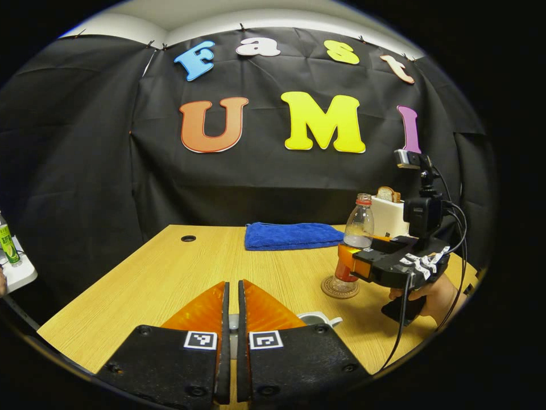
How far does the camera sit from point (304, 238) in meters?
0.542

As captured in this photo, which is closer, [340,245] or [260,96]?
[340,245]

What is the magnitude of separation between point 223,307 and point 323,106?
80.0cm

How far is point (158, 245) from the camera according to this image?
1.569ft

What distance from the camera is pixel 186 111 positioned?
2.103 ft

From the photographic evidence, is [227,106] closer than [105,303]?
No

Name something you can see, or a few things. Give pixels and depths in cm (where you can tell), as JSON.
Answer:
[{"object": "wooden table", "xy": [147, 285], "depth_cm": 28.0}, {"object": "blue towel", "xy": [291, 235], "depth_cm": 56.8}, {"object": "teapot", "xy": [319, 318]}]

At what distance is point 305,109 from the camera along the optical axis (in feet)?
2.096

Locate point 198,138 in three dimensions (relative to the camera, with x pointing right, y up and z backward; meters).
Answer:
(-0.294, 0.315, -0.656)

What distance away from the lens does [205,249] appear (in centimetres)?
49.7

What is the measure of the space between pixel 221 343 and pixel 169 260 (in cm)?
43.1

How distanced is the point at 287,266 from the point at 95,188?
2.526 ft

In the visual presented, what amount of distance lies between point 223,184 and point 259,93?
48.1cm

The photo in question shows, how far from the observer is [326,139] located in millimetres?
653

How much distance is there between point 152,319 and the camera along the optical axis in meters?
0.193

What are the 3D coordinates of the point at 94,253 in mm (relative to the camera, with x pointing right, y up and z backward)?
(-705, -223, -437)

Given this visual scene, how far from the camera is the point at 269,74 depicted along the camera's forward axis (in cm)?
62.7

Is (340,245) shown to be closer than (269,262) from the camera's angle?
Yes
